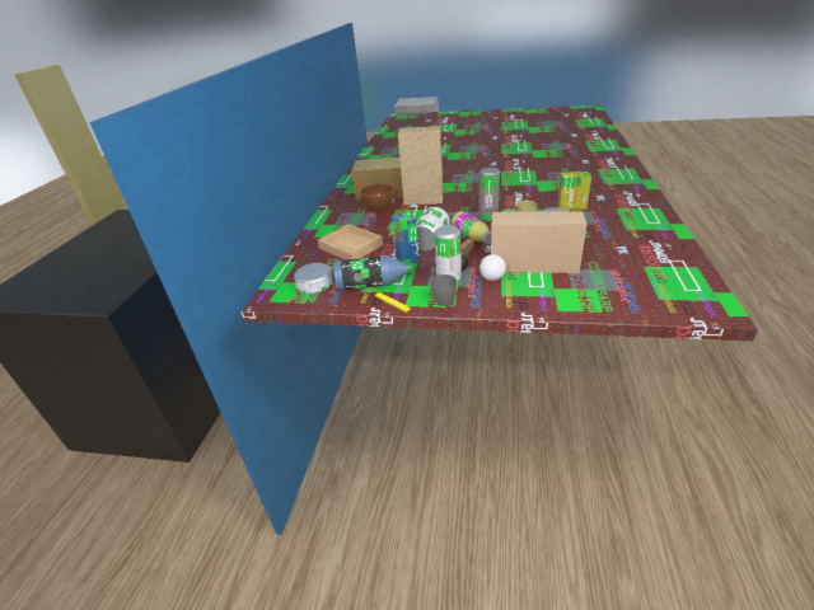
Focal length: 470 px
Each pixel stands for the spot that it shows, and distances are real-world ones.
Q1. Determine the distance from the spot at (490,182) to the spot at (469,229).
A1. ~147 millimeters

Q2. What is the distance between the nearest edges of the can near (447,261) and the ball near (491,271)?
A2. ~44 millimeters

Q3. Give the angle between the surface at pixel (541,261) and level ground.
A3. ~90 deg

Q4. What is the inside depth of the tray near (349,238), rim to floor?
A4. ~21 millimeters

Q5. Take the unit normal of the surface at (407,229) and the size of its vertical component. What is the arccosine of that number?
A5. ~89 deg

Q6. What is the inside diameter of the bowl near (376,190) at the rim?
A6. ~94 millimeters

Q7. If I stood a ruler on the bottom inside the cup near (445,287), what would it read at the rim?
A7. ~45 millimeters

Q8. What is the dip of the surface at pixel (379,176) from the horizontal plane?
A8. ~89 deg

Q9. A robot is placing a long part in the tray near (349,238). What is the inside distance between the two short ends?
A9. ~121 millimeters

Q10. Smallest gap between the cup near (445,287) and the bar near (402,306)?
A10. ~55 millimeters

